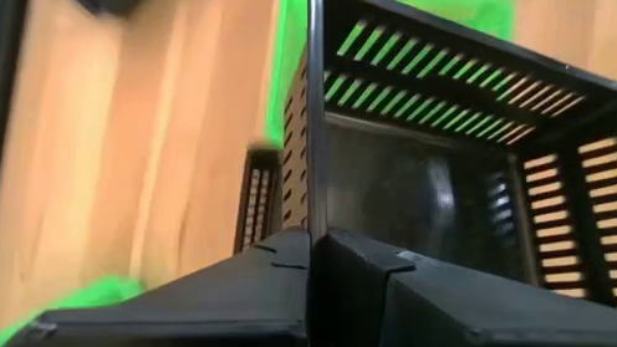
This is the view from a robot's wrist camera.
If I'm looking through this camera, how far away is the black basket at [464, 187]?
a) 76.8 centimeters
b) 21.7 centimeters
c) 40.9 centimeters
b

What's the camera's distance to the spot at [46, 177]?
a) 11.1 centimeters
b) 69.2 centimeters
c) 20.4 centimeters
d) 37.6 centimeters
d

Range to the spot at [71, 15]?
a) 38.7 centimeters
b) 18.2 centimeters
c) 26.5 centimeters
a

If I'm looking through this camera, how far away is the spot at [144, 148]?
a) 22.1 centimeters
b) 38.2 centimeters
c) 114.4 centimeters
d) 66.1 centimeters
b

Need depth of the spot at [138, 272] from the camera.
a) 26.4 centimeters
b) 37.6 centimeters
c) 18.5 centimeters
b

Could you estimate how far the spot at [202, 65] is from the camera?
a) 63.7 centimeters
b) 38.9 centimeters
b

